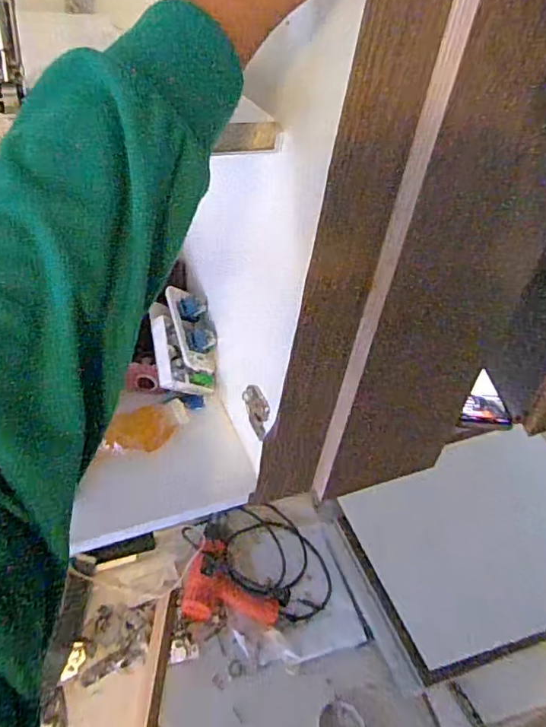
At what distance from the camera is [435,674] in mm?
1076

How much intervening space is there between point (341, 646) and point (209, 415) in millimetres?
680

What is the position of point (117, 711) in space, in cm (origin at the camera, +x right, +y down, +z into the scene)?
(-27.6, 60.0, 97.9)

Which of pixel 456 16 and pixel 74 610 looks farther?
pixel 74 610

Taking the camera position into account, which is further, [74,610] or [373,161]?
[74,610]

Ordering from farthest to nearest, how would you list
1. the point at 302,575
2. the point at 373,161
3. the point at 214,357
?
the point at 302,575, the point at 214,357, the point at 373,161

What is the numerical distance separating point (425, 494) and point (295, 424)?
0.730 metres

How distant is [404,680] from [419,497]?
1.074 ft

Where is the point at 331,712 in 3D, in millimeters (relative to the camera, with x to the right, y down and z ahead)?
(102, 622, 1046)

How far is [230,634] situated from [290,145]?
3.249 ft

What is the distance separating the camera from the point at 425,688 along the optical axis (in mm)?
1076

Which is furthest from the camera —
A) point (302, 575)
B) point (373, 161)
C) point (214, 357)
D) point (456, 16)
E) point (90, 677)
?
point (302, 575)

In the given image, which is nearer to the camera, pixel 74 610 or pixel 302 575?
pixel 74 610

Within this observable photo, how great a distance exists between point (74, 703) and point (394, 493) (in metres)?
0.725

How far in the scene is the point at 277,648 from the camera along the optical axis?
42.99 inches

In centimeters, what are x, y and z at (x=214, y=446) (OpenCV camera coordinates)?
(-7.5, 10.1, 67.4)

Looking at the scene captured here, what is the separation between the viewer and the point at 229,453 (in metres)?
0.676

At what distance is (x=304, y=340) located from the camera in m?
0.451

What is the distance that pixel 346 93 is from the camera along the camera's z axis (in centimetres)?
31.2

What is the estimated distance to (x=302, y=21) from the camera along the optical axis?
13.43 inches

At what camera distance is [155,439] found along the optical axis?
0.590 meters

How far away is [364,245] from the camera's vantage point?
408 millimetres
